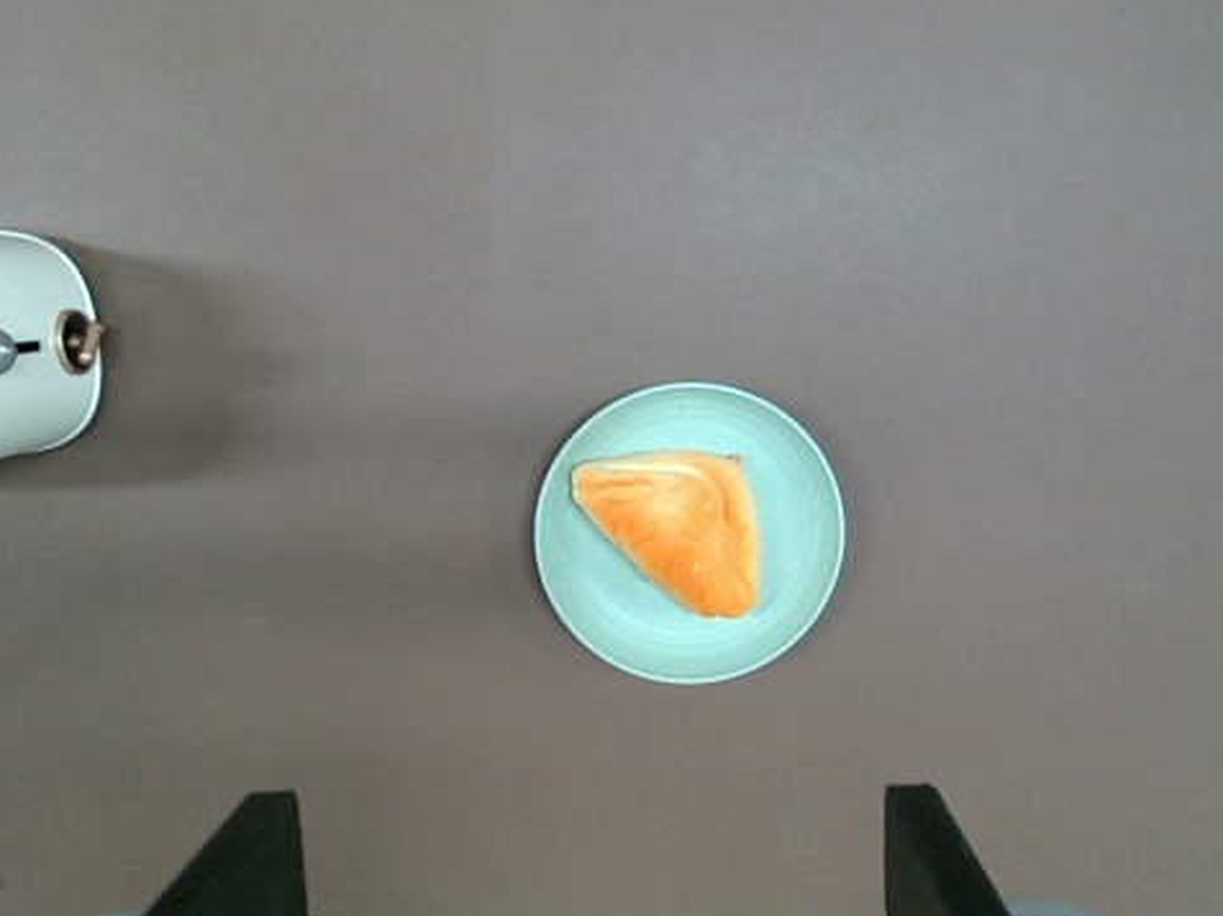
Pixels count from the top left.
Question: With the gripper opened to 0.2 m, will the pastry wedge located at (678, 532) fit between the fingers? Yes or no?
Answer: yes

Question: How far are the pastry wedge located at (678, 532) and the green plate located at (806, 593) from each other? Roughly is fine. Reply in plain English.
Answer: It comes to 0.10 m.

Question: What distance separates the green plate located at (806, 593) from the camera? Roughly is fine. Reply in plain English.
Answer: Approximately 0.66 m.

